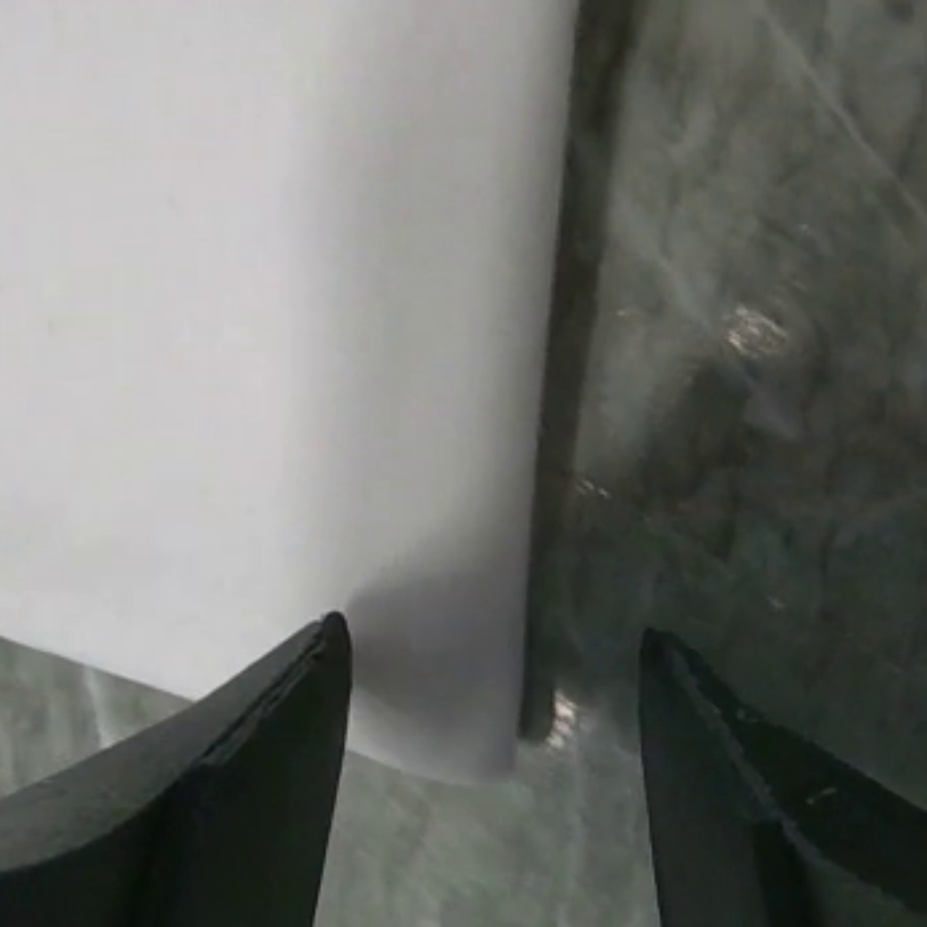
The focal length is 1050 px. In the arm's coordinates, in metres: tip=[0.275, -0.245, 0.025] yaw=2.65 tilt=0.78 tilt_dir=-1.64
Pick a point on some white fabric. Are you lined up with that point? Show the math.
White fabric: pixel (121, 209)
Where the gripper would land if lowered vertically: (527, 633)
Gap right in the picture ≈ -0.071 m
Gap up in the picture ≈ 0.065 m
Picture right, in the arm's axes = (cos(yaw), sin(yaw)) = (cos(2.65), sin(2.65)) = (-0.882, 0.472)
Picture up, in the arm's axes = (-sin(yaw), cos(yaw)) = (-0.472, -0.882)
Move = gap right × picture right + gap up × picture up = -0.071 × (-0.882, 0.472) + 0.065 × (-0.472, -0.882) = (0.032, -0.091) m
Goal = tip + move = (0.275, -0.245) + (0.032, -0.091) = (0.307, -0.336) m
Length of the move = √(0.032² + (-0.091)²) = 0.096 m
Lined up (within 0.02 m)? 0.096 ≥ 0.02, so no
